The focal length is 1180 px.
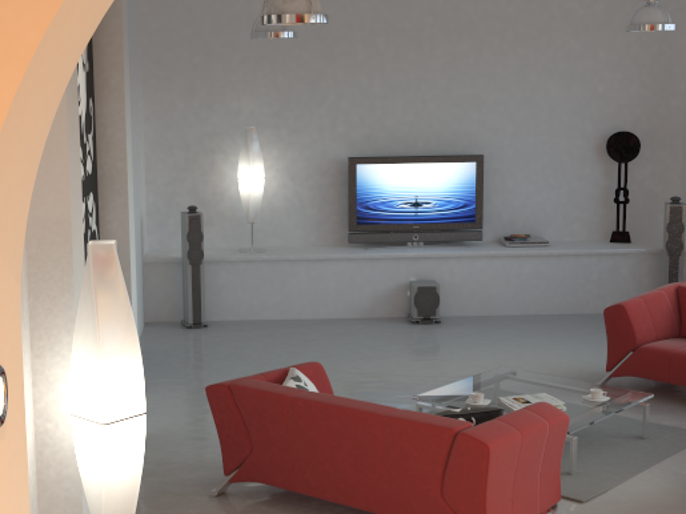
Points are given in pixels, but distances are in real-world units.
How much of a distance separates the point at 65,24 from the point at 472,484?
4455 millimetres

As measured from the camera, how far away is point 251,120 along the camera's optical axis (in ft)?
39.4

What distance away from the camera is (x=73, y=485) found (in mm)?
5143

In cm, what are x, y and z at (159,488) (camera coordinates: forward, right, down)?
(700, -110, 138)

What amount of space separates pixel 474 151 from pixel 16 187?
34.8 ft

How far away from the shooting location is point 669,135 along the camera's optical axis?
12.4 metres

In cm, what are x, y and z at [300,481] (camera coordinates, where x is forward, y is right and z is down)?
(647, -24, 123)

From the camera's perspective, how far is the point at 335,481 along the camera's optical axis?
20.7ft

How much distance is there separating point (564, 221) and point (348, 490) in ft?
22.3

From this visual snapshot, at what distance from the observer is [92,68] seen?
754cm

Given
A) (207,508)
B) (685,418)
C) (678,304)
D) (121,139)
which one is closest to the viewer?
(207,508)

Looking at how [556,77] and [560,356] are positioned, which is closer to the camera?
[560,356]

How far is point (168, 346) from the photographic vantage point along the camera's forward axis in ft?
34.7

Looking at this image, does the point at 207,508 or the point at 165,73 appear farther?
the point at 165,73

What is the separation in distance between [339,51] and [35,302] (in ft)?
24.5

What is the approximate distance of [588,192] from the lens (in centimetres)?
1245

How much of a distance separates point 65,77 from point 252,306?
9760 mm

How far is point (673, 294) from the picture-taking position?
9478 mm

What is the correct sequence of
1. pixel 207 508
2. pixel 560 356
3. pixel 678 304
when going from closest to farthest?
pixel 207 508, pixel 678 304, pixel 560 356

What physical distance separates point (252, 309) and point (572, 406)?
4642 mm

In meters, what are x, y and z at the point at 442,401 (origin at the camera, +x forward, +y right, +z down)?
(7.83, 0.65, 0.95)

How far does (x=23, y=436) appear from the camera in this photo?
2110 mm

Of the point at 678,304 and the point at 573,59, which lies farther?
the point at 573,59
